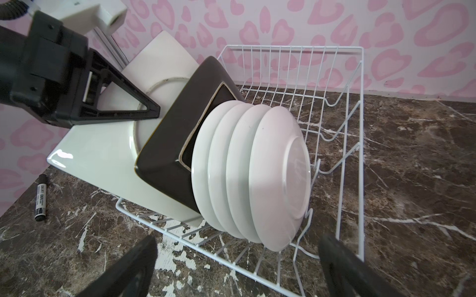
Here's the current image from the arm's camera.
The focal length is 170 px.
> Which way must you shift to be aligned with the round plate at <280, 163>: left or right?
The round plate at <280, 163>? right.
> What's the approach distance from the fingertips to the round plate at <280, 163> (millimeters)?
111 millimeters more.
